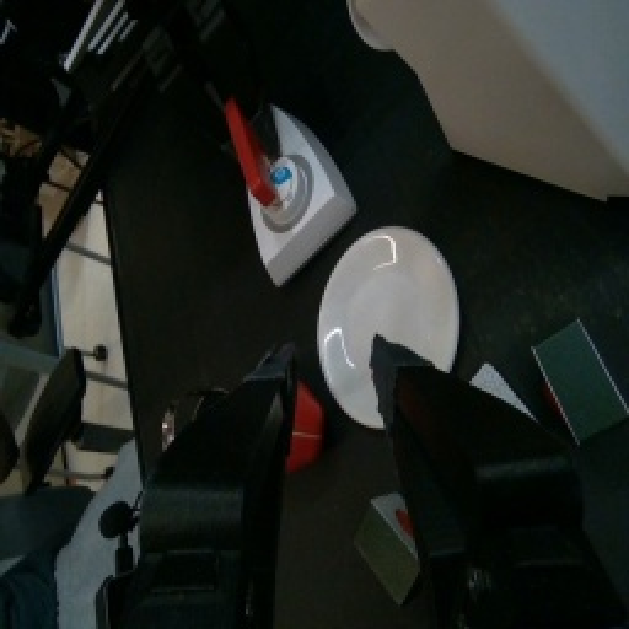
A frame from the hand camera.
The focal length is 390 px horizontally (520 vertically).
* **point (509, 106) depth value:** 19.4 centimeters.
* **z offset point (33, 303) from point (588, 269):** 52.6 centimeters.
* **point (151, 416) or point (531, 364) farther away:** Point (151, 416).
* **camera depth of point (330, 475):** 30.1 centimeters.
